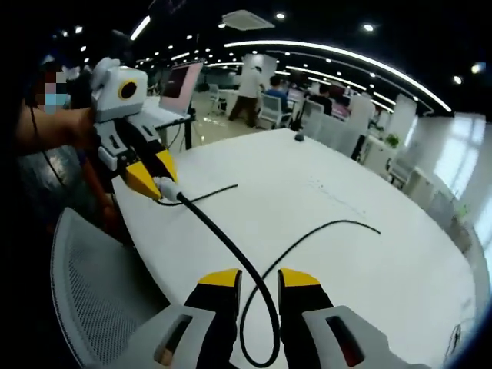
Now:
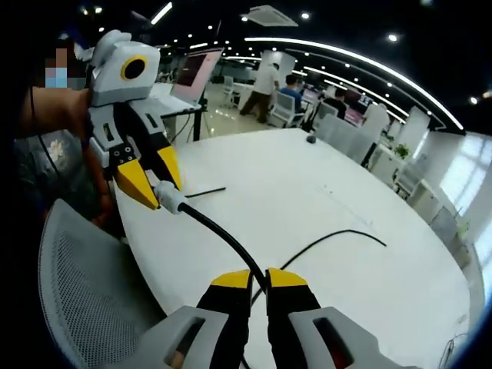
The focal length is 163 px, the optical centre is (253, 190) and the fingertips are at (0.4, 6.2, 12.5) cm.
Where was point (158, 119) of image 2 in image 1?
[153, 129]
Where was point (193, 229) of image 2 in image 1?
[192, 228]
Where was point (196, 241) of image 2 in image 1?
[195, 239]
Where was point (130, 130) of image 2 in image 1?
[130, 140]
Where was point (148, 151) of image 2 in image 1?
[148, 156]
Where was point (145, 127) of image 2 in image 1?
[143, 137]
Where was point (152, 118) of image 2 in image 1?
[147, 128]
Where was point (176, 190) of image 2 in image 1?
[174, 184]
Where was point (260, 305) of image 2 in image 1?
[259, 303]
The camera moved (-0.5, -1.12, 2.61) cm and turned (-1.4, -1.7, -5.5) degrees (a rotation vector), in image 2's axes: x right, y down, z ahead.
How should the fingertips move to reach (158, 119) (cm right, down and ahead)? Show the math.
In image 1: (153, 129)
Lens distortion: too large to triangulate
Depth ≈ 15.4 cm
Right of the camera ≈ -11.1 cm
Down from the camera ≈ -8.4 cm
Offset = (right, down, depth) - fingertips = (-11.1, -8.4, 15.4) - (0.4, 6.2, 12.5) = (-11.5, -14.6, 2.9) cm
Between the fingers? no
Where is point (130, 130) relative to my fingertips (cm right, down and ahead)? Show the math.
In image 1: (130, 140)
Lens distortion: too large to triangulate
Depth ≈ 14.1 cm
Right of the camera ≈ -14.5 cm
Down from the camera ≈ -7.1 cm
Offset = (right, down, depth) - fingertips = (-14.5, -7.1, 14.1) - (0.4, 6.2, 12.5) = (-14.9, -13.3, 1.6) cm
Between the fingers? no
